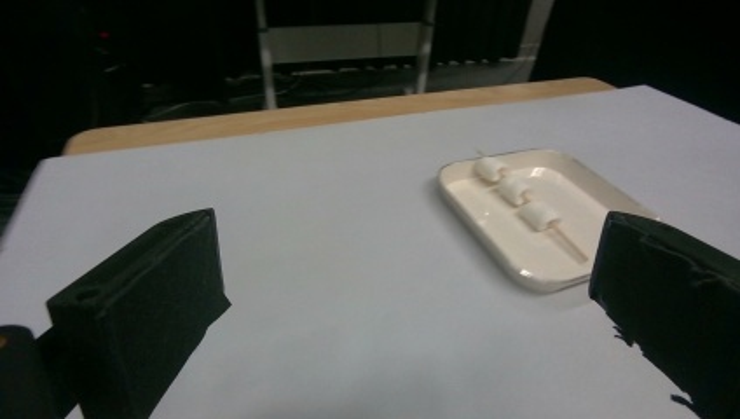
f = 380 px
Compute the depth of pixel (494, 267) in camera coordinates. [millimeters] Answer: 277 millimetres
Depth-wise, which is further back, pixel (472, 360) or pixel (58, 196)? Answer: Pixel (58, 196)
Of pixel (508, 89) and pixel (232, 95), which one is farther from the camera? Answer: Pixel (232, 95)
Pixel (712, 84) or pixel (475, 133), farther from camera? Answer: Pixel (712, 84)
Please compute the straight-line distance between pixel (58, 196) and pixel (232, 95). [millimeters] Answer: 1570 millimetres
